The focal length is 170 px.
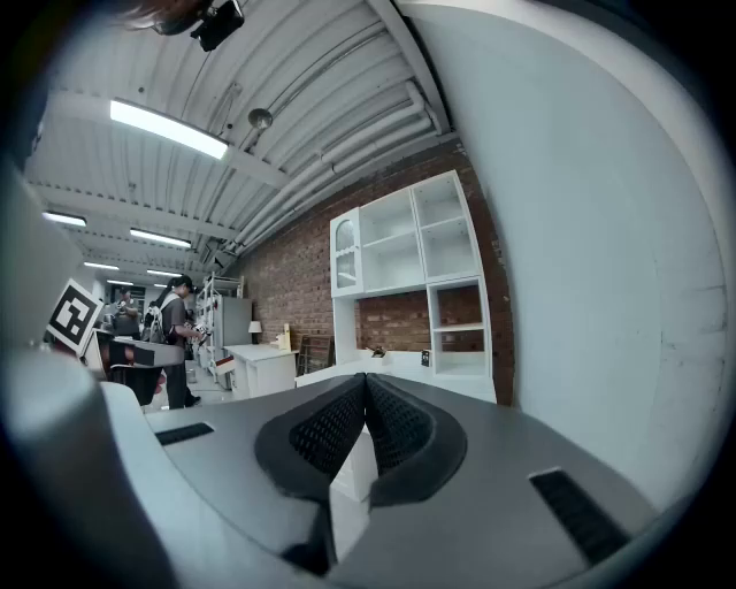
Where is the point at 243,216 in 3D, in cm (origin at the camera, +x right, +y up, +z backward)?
(-222.2, 128.5, -256.9)

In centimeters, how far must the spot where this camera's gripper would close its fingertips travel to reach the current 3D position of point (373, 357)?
115.5

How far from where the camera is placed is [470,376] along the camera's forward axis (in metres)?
0.726

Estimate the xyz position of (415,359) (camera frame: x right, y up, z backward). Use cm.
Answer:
(33.2, -48.8, -111.6)

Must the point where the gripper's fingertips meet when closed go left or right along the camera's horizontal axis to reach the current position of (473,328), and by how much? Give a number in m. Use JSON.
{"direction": "right", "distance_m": 0.529}

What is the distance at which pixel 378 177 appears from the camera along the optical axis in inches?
61.88

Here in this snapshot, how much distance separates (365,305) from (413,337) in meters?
0.499

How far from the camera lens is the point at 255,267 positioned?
2.860 m

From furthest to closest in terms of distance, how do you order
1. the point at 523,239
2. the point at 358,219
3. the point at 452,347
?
the point at 358,219
the point at 452,347
the point at 523,239

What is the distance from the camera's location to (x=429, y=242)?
3.474ft

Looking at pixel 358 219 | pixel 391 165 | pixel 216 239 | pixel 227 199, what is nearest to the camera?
pixel 358 219

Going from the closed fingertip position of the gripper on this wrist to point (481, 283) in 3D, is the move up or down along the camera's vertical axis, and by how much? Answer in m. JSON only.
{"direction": "up", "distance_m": 0.078}

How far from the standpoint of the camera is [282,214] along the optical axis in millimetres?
2144

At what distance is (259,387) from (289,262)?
1560 millimetres

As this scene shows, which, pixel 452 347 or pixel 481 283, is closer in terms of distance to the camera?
pixel 481 283

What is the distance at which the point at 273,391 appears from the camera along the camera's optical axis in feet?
4.898

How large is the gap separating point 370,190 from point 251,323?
2.595 meters

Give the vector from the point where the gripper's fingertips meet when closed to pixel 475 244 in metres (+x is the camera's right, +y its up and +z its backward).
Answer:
(0.561, 0.280, -0.681)

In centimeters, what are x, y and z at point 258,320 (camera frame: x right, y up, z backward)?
(-184.9, -53.8, -261.4)

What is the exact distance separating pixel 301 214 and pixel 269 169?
2.375 ft

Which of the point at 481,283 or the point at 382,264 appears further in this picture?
the point at 382,264

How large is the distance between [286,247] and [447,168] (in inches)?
86.01

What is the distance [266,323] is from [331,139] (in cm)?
262.8

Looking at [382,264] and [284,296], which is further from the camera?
[284,296]

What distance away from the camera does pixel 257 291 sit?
107.15 inches

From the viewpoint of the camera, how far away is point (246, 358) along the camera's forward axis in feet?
4.943

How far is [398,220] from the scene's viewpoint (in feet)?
4.303
